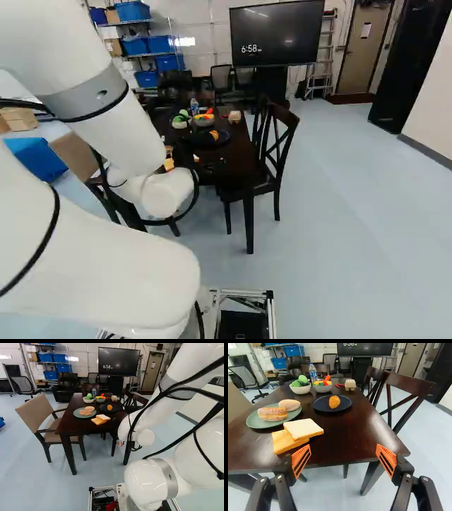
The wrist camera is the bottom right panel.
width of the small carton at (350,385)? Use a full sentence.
The breadth of the small carton at (350,385) is about 0.097 m.
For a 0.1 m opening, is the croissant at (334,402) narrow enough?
Yes
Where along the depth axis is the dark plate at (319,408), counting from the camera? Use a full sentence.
In camera coordinates, the dark plate at (319,408) has a depth of 0.491 m.
